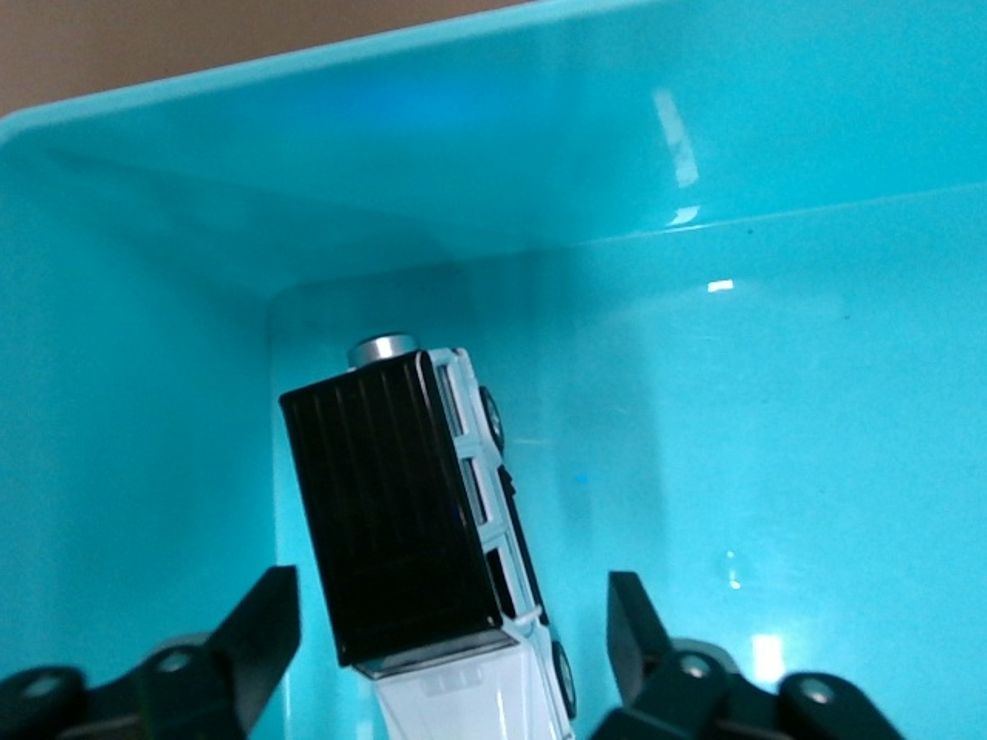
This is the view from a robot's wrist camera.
Q: My fingers need to get to the jeep at (404, 509). Left or right, up or down, forward or back, by how much each (cm)?
A: left 1.3, up 2.6, back 1.0
